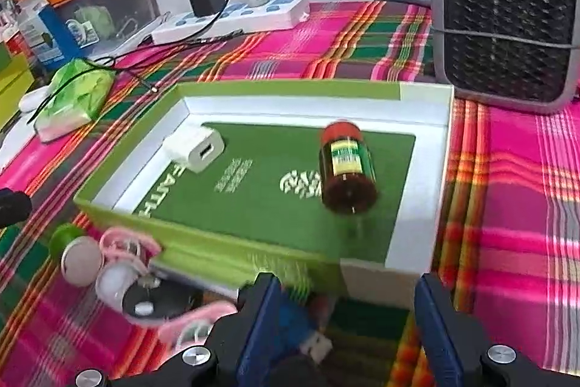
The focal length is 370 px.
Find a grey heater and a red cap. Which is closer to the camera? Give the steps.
Grey heater: pixel (510, 2), depth ≈ 20.7 cm
Red cap: pixel (341, 128), depth ≈ 23.1 cm
Compare the depths: 20.7 < 23.1
Answer: grey heater
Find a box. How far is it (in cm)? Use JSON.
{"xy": [406, 120], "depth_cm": 26.5}
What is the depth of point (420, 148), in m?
0.248
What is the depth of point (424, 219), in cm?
20.7
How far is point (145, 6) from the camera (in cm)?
63.9
